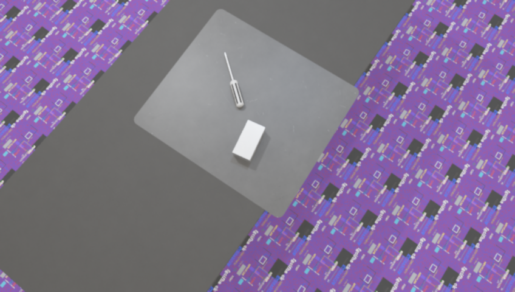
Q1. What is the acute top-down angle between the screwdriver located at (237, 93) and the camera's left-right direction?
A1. roughly 74 deg

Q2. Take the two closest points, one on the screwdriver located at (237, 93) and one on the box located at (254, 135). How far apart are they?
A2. roughly 47 millimetres

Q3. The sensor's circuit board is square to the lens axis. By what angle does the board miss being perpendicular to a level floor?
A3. roughly 77 deg

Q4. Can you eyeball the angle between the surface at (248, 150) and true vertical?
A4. roughly 90 deg

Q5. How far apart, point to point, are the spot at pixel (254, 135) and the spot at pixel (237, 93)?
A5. roughly 120 millimetres

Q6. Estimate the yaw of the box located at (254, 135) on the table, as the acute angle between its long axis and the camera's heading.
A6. roughly 26 deg

